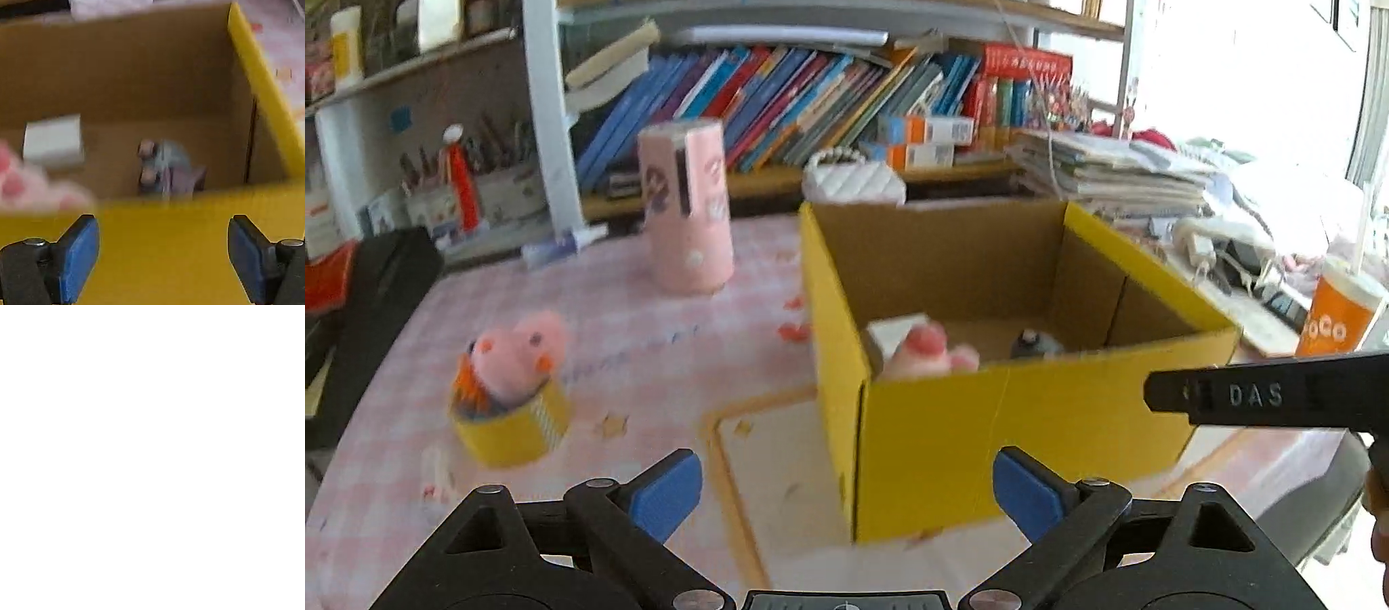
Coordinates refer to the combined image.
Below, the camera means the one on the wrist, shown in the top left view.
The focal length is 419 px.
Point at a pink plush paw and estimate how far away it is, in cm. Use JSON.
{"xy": [14, 182], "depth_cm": 24.8}
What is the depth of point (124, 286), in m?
0.211
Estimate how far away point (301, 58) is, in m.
0.486
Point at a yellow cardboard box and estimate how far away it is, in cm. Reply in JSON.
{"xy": [176, 246], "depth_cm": 18.8}
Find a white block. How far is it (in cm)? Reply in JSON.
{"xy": [54, 140], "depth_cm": 34.8}
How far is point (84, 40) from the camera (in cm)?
34.9
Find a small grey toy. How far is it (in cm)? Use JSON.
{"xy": [170, 170], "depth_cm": 29.5}
